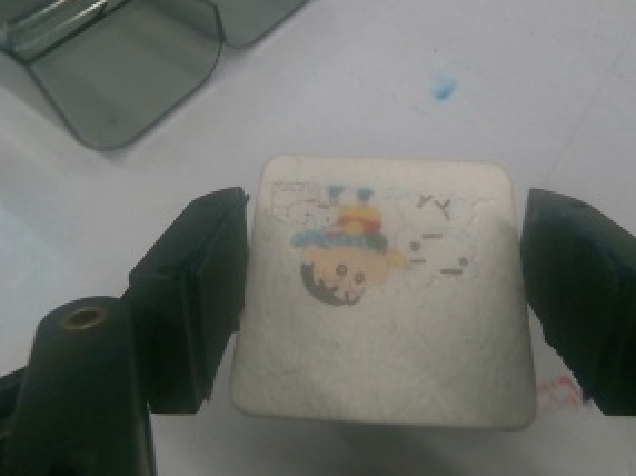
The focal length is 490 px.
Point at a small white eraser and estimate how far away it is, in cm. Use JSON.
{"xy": [383, 341], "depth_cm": 8.5}
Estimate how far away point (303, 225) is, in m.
0.093
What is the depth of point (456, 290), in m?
0.088
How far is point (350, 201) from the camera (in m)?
0.095
